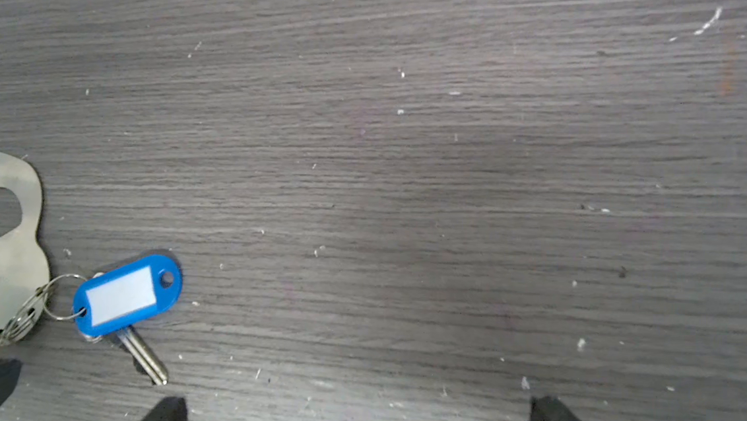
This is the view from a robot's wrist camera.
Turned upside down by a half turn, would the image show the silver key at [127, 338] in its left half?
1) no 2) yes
1
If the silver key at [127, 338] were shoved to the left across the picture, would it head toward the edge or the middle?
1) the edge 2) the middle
1
